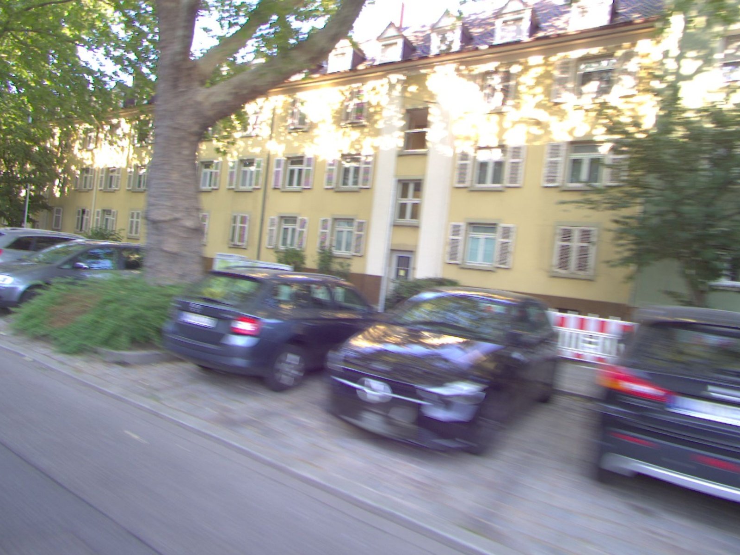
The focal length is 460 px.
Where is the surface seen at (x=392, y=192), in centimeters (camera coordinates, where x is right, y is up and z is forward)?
(100, 352, 1962)

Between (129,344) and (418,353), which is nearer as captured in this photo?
(418,353)

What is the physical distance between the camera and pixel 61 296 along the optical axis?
7.78m

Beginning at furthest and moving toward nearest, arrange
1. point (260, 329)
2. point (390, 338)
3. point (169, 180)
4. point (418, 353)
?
point (169, 180) > point (260, 329) > point (390, 338) > point (418, 353)

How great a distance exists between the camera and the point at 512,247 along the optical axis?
54.8 feet

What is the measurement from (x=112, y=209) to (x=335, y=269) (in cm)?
1971

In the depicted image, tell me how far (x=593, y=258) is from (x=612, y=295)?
52.9 inches

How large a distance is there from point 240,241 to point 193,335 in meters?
20.0

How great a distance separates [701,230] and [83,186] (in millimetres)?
38416

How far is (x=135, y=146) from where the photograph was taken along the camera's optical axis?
31.0 m

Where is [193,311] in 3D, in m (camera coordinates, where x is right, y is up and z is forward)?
(-2.10, -0.40, 5.55)

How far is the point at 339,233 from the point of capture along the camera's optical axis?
21678 mm

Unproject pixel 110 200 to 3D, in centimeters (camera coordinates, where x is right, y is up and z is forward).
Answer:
(-1783, 508, 3244)

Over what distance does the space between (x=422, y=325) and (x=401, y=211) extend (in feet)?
53.1

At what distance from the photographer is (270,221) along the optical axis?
2372 centimetres

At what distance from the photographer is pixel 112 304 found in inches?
286

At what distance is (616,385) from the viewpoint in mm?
3678

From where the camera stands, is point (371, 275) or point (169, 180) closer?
point (169, 180)

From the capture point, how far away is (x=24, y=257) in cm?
1047

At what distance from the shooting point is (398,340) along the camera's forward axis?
480 centimetres

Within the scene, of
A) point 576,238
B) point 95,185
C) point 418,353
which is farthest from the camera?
point 95,185

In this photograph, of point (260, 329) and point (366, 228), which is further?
point (366, 228)

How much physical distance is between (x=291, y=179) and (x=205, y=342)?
1934 centimetres
